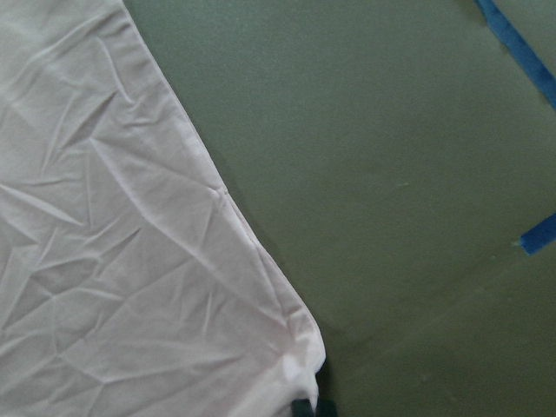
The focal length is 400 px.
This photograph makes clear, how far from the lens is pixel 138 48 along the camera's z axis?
0.714 ft

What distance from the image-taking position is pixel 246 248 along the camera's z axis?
197 mm

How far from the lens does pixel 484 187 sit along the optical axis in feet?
0.64

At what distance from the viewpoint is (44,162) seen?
0.700ft

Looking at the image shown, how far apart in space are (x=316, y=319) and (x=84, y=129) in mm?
156

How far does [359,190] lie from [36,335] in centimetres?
17.8

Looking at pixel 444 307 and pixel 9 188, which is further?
pixel 9 188

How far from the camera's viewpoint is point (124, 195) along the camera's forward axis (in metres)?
0.21

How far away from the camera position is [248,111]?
0.21 meters

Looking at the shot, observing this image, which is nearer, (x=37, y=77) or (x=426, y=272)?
(x=426, y=272)

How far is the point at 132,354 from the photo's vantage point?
0.646 feet

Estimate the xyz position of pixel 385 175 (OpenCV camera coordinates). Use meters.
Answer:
(0.053, -0.016, 0.200)

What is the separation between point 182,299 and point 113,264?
0.04 metres

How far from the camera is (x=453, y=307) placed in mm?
189

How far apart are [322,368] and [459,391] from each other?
0.06 meters

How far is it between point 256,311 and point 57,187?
0.12 m

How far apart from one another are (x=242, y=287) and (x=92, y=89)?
13.4cm

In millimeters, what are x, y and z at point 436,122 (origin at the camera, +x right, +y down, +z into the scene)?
(79, -42, 201)

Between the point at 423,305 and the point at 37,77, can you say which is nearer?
the point at 423,305

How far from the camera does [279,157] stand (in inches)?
8.07

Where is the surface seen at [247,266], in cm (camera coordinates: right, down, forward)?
(-1.6, 2.9, 19.6)
